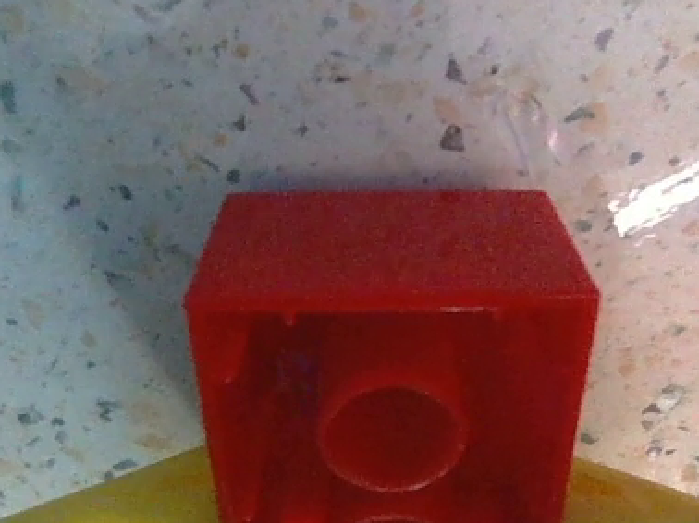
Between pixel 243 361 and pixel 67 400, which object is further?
pixel 67 400

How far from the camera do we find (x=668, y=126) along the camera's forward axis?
7.3cm

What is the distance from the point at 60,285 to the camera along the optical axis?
81mm

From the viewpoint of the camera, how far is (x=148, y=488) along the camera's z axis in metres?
0.08

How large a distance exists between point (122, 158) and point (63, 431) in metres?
0.04

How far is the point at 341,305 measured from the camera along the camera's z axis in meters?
0.06

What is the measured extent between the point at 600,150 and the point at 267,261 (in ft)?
0.12

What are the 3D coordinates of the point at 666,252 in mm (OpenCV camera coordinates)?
(36, -1, 80)

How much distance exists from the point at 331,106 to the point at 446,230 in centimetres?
1.7

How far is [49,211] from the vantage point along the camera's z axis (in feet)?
0.25

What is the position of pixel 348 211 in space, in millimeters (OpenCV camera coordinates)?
(0, -5, 72)

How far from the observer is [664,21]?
0.07 m

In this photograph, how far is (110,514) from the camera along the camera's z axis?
0.241 ft

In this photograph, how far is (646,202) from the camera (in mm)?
77

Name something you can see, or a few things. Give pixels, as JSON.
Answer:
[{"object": "small red plastic toy brick", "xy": [391, 389]}]

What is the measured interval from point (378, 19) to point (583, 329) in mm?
34
